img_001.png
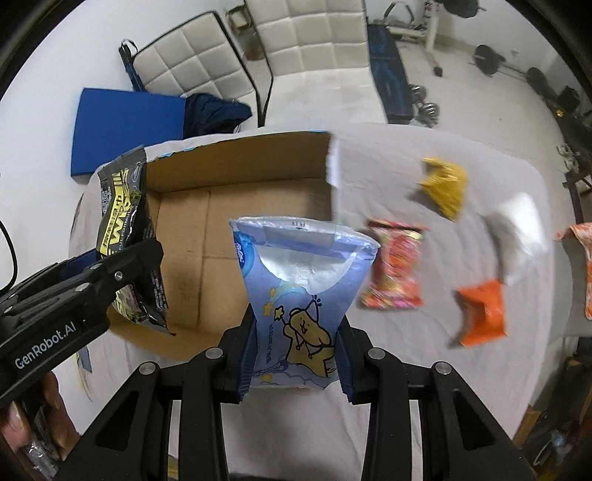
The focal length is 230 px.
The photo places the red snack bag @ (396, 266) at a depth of 25.0 centimetres.
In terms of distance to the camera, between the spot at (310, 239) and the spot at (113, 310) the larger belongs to the spot at (113, 310).
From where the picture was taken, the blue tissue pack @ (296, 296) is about 9.8 centimetres away.
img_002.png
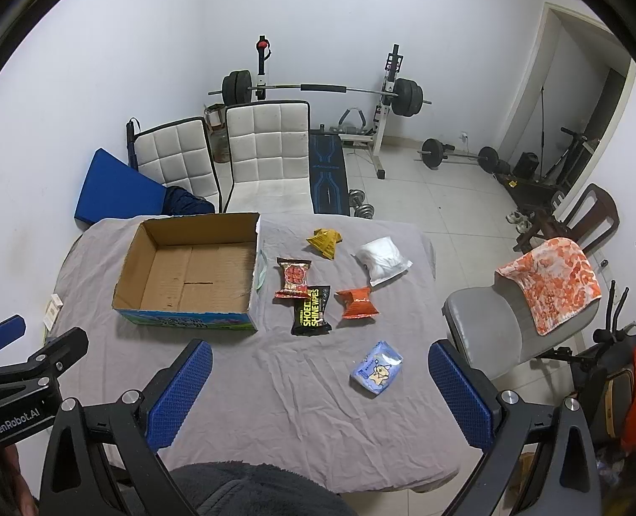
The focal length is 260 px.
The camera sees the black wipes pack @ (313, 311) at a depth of 56.7 centimetres.
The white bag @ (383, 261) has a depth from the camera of 65.2 centimetres.
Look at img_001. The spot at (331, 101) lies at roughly 65.3 centimetres from the camera.
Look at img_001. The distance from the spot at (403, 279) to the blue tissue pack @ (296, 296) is 19.7 centimetres.
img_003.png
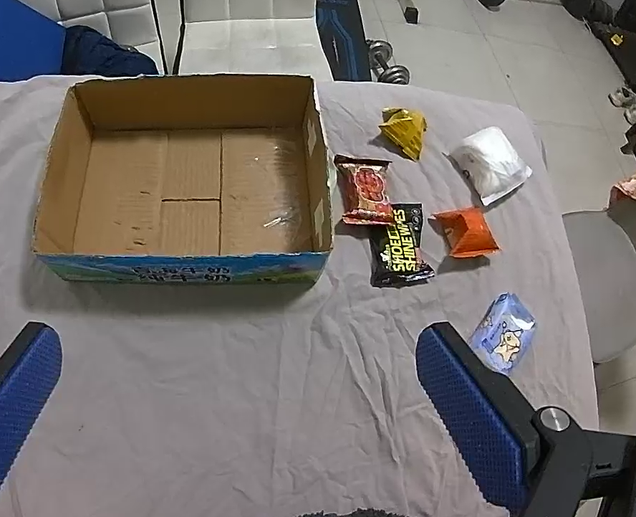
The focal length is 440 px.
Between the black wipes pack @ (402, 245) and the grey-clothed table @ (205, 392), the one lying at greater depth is the black wipes pack.
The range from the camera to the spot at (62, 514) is 37.6 centimetres.
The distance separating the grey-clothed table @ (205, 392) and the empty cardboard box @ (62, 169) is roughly 32.2 centimetres.
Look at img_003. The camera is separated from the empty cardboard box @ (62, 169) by 46.6 centimetres.
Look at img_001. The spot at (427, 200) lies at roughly 26.9 centimetres from the camera.
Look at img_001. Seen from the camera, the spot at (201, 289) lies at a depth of 32.4 centimetres.
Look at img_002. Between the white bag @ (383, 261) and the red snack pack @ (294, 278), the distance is 23.3 centimetres.
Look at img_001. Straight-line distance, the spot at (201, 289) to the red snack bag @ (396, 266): 27.7 centimetres.
